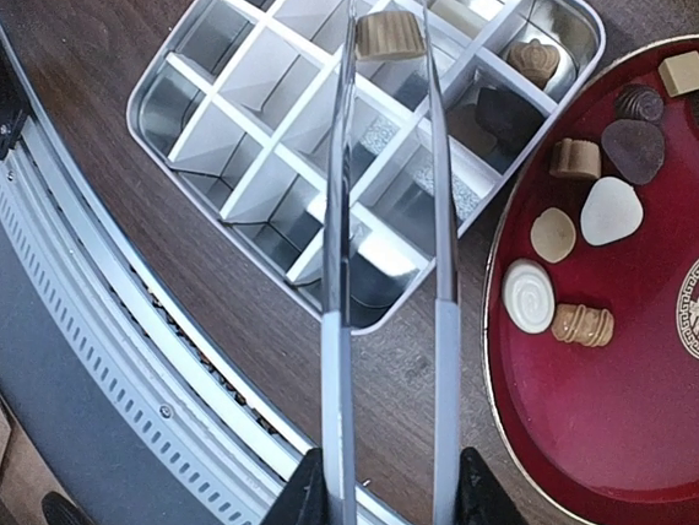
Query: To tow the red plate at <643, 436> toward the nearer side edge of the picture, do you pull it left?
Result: No.
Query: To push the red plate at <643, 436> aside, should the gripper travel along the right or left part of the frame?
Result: Right.
